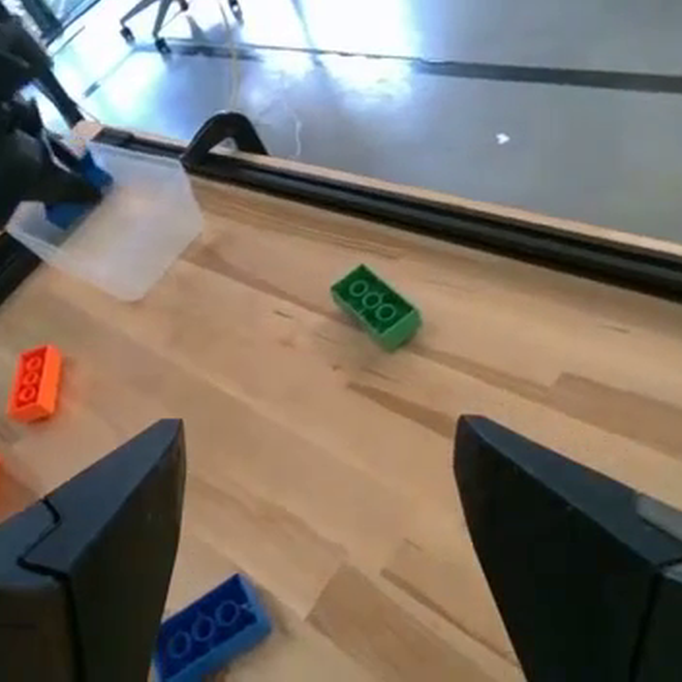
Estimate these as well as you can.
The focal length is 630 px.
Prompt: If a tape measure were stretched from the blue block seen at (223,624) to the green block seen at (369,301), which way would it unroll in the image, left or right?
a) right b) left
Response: a)

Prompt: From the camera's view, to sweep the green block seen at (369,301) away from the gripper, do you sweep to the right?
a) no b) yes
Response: b)

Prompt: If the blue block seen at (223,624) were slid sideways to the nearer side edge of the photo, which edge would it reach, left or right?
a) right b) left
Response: b)

